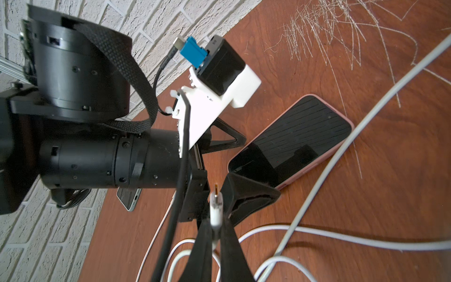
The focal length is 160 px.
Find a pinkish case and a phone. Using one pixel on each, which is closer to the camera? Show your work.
Pinkish case: pixel (329, 153), depth ~ 16.9 cm
Phone: pixel (310, 129), depth ~ 19.1 cm
Depths: 16.9 < 19.1
Closer to the camera: pinkish case
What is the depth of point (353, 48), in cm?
19.6
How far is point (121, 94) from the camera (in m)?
0.129
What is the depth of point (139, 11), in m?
0.435
